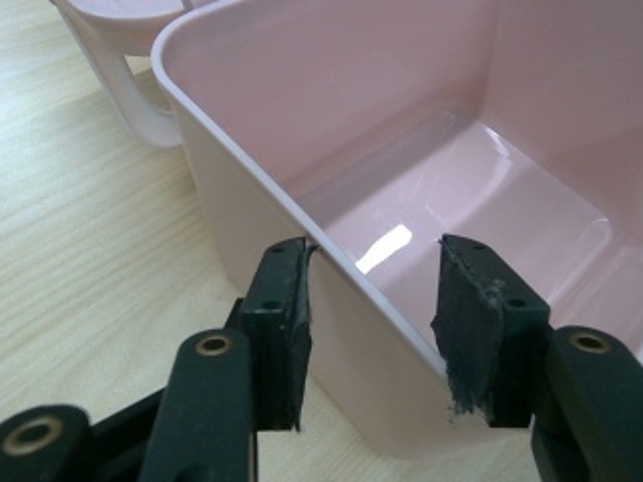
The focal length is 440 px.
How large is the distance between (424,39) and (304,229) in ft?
0.632

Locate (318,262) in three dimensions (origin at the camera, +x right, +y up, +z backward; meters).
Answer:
(-0.001, -0.005, -0.098)

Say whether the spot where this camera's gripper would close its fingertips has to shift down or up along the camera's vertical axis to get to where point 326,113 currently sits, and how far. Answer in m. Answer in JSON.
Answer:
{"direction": "up", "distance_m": 0.073}

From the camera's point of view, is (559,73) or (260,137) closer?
(260,137)

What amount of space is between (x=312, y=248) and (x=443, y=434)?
0.172 ft

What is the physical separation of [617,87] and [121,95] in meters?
0.254

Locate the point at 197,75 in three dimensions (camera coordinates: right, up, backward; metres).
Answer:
(-0.043, 0.057, -0.152)

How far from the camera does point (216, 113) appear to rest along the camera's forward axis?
0.569 feet

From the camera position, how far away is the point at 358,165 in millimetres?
279

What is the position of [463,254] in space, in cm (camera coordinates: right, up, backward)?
(2.9, -0.3, -8.7)

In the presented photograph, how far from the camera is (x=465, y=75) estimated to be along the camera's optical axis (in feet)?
0.946

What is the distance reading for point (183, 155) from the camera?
27.8cm

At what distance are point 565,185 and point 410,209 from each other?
0.366ft

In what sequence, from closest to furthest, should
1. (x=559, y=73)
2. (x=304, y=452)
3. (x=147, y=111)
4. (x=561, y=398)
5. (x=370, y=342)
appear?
(x=561, y=398)
(x=370, y=342)
(x=304, y=452)
(x=147, y=111)
(x=559, y=73)

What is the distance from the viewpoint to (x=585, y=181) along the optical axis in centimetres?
27.2

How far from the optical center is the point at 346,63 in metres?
0.209

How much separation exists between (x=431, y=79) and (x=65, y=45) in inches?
10.49

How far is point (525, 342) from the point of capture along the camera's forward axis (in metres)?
0.068

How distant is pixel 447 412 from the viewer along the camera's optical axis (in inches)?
3.44

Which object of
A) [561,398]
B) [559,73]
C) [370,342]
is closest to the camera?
[561,398]

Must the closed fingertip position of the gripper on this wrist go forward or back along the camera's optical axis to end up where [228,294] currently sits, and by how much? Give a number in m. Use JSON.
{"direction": "forward", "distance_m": 0.116}

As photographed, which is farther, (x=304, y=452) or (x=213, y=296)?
(x=213, y=296)

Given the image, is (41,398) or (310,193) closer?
(41,398)

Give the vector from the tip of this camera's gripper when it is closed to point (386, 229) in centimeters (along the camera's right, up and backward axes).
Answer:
(2.4, 1.4, -14.3)

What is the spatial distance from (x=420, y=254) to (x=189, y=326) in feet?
0.428

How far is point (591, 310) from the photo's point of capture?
0.236m

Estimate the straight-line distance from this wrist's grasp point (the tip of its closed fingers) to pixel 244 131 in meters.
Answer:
0.108
